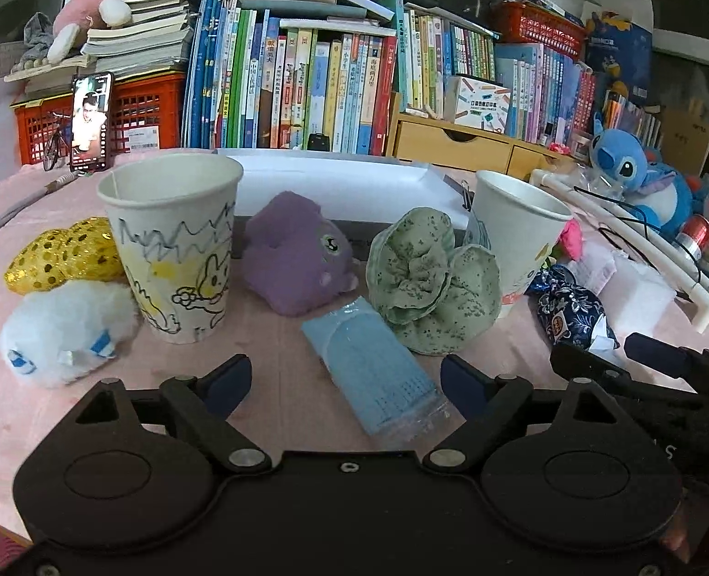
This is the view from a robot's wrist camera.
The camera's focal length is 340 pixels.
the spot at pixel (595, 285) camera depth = 24 cm.
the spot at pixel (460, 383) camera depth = 12 cm.
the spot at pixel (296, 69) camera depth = 48 cm.
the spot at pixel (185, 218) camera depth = 13 cm.
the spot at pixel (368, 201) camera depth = 36 cm.
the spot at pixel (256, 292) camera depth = 20 cm.
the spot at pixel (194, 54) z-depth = 40 cm.
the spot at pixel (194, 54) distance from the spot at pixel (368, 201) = 39 cm.
